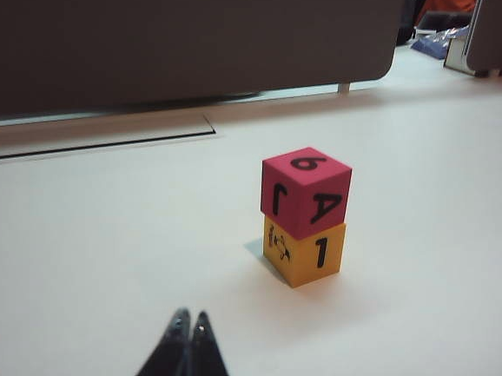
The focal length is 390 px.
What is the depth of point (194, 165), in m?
0.539
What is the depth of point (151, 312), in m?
0.311
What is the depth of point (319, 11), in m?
0.715
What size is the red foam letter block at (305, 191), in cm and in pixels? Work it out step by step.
Physical span ≈ 7.6 cm
Endpoints: (304, 237), (307, 148)
Span in the image = √((307 − 304)² + (237 − 148)²) = 89 px
